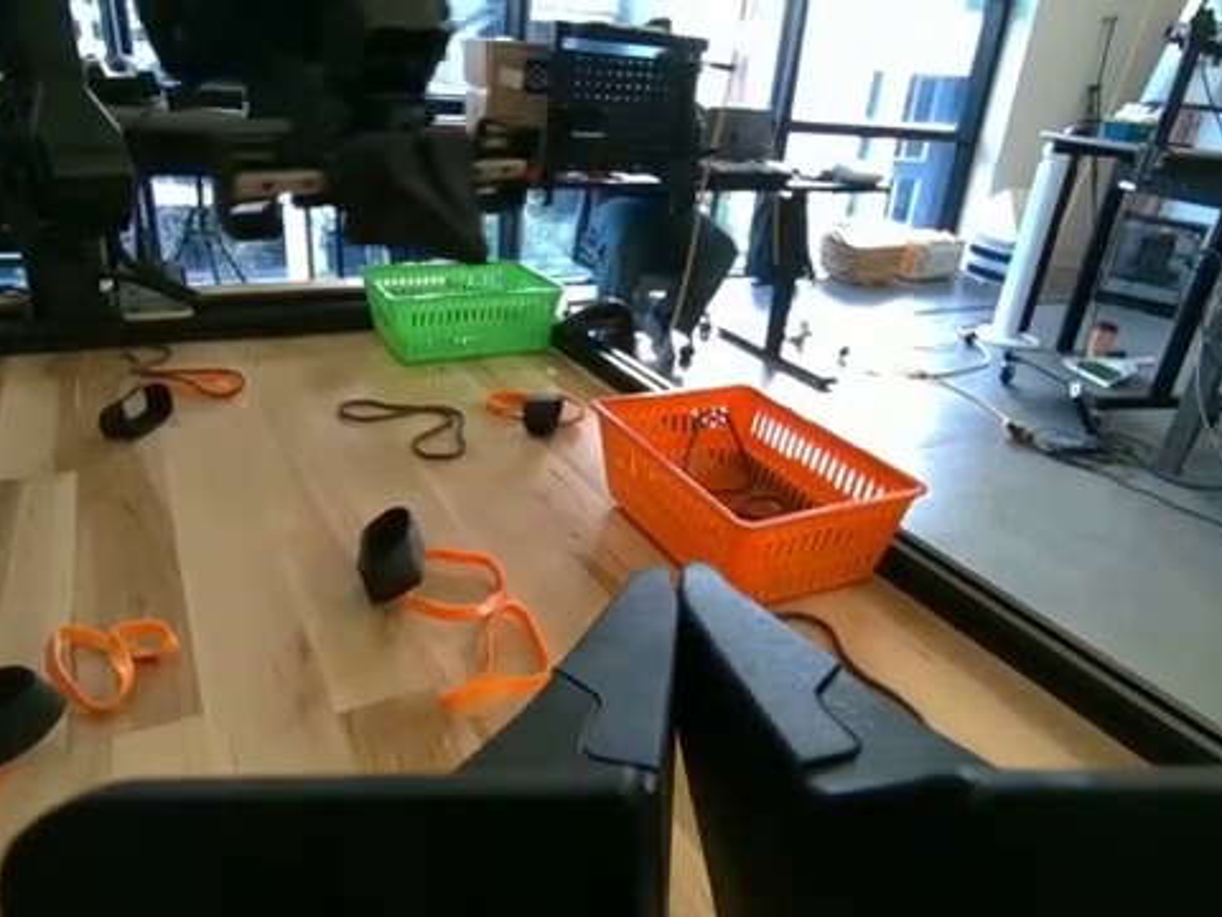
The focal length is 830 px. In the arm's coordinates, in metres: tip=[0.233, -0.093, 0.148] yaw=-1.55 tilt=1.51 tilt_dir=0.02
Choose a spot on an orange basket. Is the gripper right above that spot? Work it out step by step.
Orange basket: pixel (716, 457)
Going straight down, the gripper lands: below the image
Error right in the image: about 0.069 m
Error up in the image: about 0.370 m
Image right, in the arm's axes = (cos(yaw), sin(yaw)) = (cos(-1.55), sin(-1.55)) = (0.021, -1.000)
Image up, in the arm's axes = (-sin(yaw), cos(yaw)) = (1.000, 0.021)
Move = error right * image right + error up * image up = 0.069 * (0.021, -1.000) + 0.370 * (1.000, 0.021) = (0.371, -0.061) m
Goal = tip + move = (0.233, -0.093) + (0.371, -0.061) = (0.604, -0.154) m
Distance to move = sqrt(0.371^2 + (-0.061)^2) = 0.376 m
Lined up (within 0.02 m)? 0.376 >= 0.02, so no
